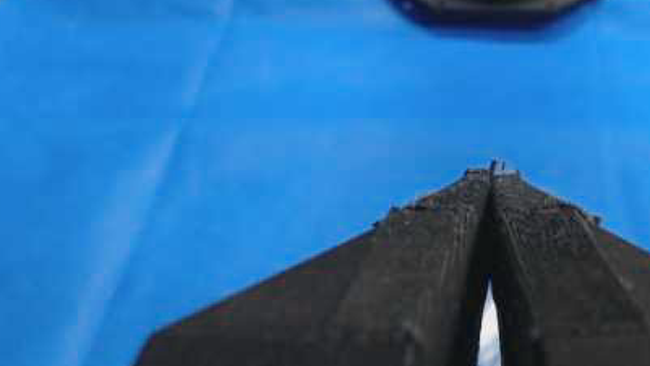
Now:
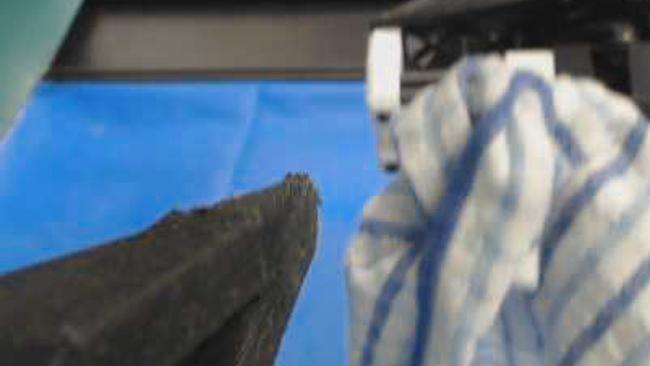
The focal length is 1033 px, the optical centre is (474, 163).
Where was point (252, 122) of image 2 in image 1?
[227, 20]
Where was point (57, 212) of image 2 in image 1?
[27, 96]
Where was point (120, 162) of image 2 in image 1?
[93, 53]
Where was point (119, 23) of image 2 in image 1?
out of view
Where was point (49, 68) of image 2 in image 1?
out of view
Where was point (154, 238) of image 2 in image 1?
on the gripper
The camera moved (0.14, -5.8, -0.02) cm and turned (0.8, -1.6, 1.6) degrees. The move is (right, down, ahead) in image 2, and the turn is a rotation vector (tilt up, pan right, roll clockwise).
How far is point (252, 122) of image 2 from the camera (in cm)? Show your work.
Match in image 1: (227, 20)
Lens distortion: small
Without the rotation = (227, 20) rotated by (-0.8, 1.6, -1.6) degrees = (254, 42)
Shift in y = 42 - 122 = -80 px
Pixels from centre = 42 - 163 = -121 px
Depth = (focal length × move down - pixels from centre × move ahead) / shift = (1033 × (-5.8) - (-121) × (-0.02)) / (-80) = (-5991.4 - 2.42) / (-80) = -5993.82 / (-80) = 74.9 cm
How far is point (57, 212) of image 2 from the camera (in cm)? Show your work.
Match in image 1: (27, 96)
Lens distortion: small
Without the rotation = (27, 96) rotated by (-0.8, 1.6, -1.6) degrees = (60, 123)
Shift in y = 123 - 212 = -89 px
Pixels from centre = 123 - 163 = -40 px
Depth = (focal length × move down - pixels from centre × move ahead) / shift = (1033 × (-5.8) - (-40) × (-0.02)) / (-89) = (-5991.4 - 0.8) / (-89) = -5992.2 / (-89) = 67.3 cm
